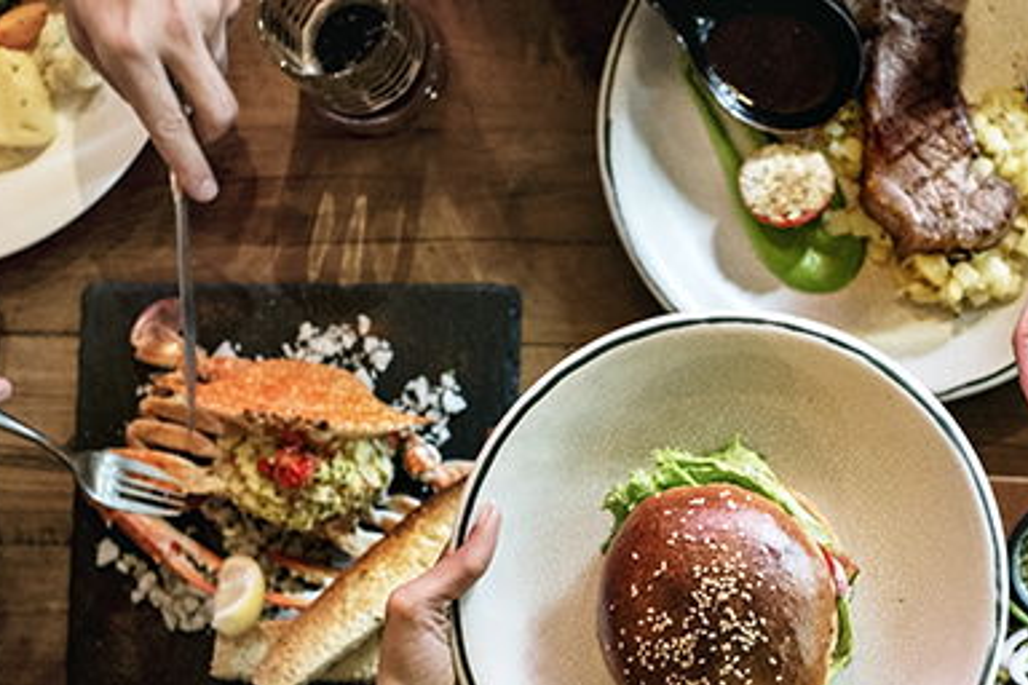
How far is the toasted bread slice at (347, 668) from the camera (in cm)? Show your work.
Endpoints: (211, 651), (378, 654)
Actual size: about 22.7 cm
Size in the image = sqrt((378 - 211)^2 + (654 - 651)^2) = 167 px
Focal length: about 1540 px
Depth = focal length * actual size / size in the image = 1540 * 22.7 / 167 = 209.3 cm
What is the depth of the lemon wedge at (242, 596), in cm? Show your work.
Endpoints: (248, 556), (231, 637)
Actual size: about 11.0 cm
Size in the image = sqrt((248 - 231)^2 + (637 - 556)^2) = 83 px
Depth = focal length * actual size / size in the image = 1540 * 11.0 / 83 = 204.1 cm
